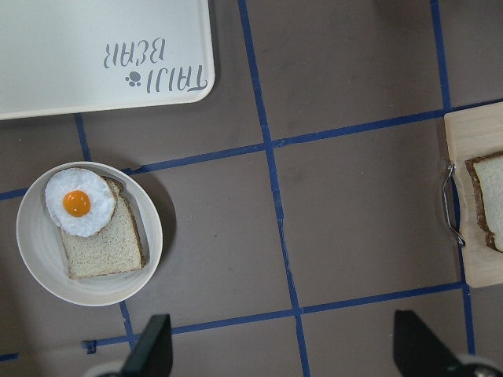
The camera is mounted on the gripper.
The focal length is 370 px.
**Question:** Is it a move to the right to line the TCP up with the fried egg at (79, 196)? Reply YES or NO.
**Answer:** NO.

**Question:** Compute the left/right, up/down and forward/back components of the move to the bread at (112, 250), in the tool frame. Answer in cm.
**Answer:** left by 20.4, down by 6.4 and forward by 33.1

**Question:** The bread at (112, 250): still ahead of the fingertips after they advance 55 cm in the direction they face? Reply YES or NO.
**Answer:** NO.

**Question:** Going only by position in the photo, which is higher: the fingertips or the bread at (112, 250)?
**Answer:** The bread at (112, 250).

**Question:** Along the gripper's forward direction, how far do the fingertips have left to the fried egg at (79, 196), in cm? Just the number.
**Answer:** 31.7

